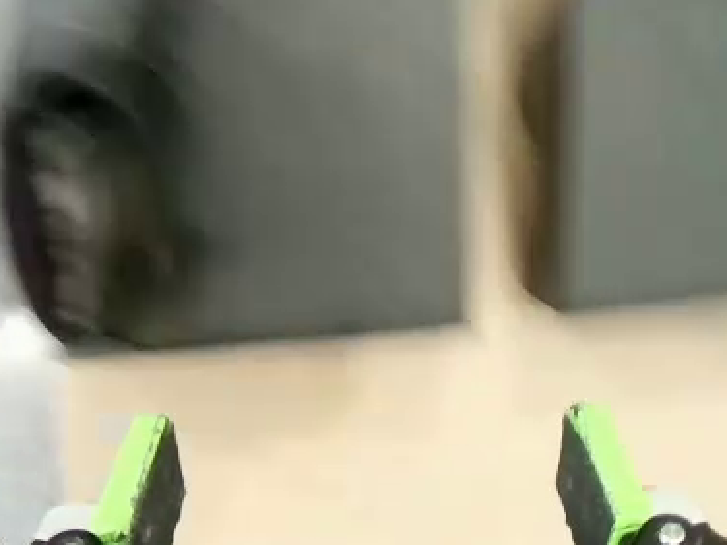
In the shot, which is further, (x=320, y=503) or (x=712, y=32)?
(x=320, y=503)

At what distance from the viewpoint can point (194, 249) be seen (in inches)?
12.86

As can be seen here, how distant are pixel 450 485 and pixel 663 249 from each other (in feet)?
0.596

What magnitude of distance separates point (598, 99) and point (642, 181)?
47 millimetres

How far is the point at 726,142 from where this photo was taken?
330 mm

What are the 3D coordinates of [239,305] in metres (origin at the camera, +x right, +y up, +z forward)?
(-0.059, -0.016, 0.333)

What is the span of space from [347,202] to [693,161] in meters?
0.179

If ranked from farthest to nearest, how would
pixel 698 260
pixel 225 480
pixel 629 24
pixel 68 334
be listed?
pixel 225 480 > pixel 698 260 > pixel 629 24 > pixel 68 334

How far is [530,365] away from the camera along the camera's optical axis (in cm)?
40.3

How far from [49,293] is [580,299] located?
248 mm

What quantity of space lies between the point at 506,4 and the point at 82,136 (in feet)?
0.925

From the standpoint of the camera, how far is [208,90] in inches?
12.23

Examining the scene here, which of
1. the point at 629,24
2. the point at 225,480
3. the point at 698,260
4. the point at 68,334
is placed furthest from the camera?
the point at 225,480

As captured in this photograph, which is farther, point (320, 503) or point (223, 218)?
point (320, 503)

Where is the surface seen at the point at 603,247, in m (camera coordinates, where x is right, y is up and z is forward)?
(0.121, 0.012, 0.338)

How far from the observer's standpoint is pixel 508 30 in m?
0.408

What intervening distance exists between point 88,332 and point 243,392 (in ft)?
0.457

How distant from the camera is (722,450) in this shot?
40.6 centimetres

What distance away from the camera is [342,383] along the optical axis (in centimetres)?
40.0

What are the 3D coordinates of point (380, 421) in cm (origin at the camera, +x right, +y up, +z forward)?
(1.0, -8.6, 40.0)

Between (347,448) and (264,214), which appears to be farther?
(347,448)

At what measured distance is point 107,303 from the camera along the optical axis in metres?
0.273

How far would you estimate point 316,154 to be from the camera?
1.047 feet
